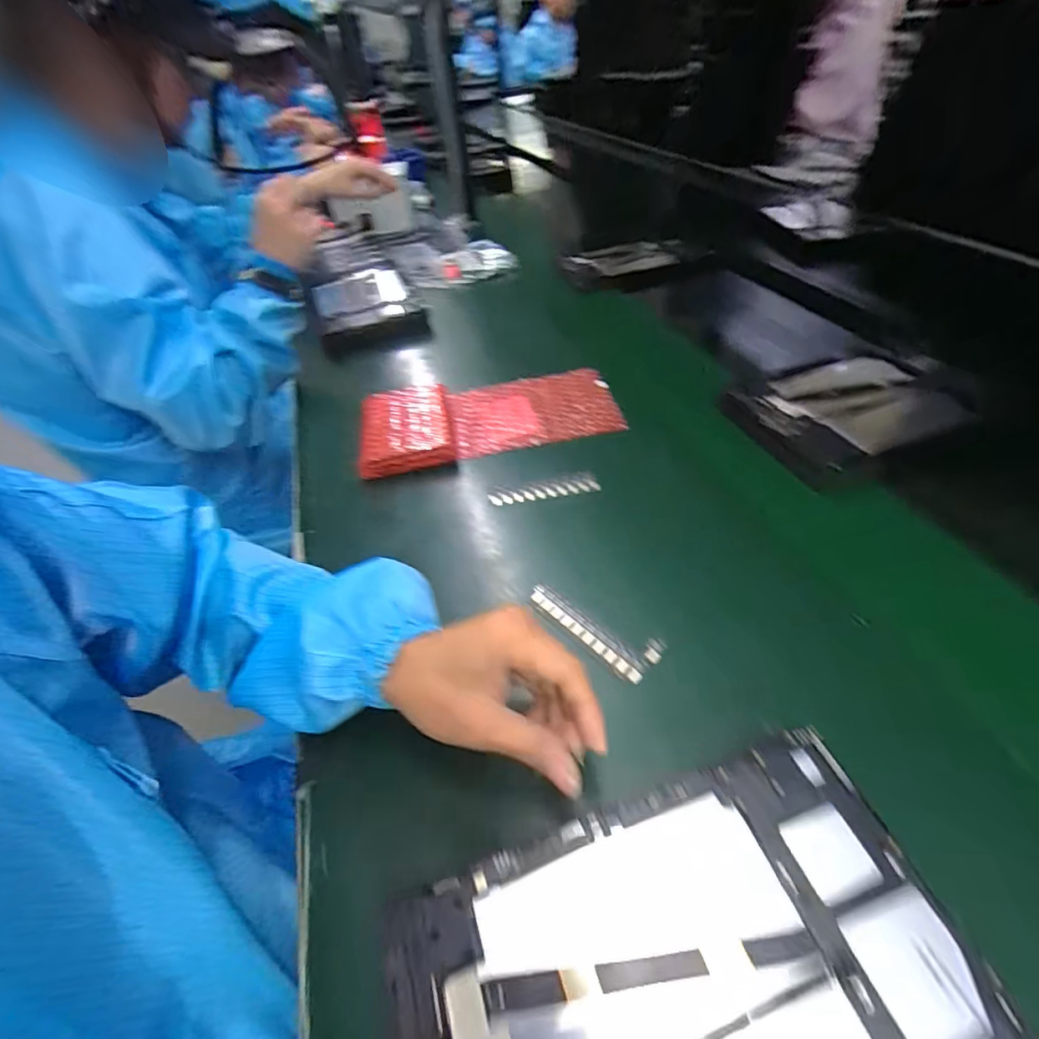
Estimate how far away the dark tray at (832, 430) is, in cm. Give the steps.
Edge pixels: (763, 447), (969, 391)
Physical size ≈ 20.9 cm
Apparent size = √((969 - 763)² + (447 - 391)²) = 213 px
Focal length ≈ 490 px
Distance = focal length × physical size / apparent size = 490 × 20.9 / 213 = 48.1 cm
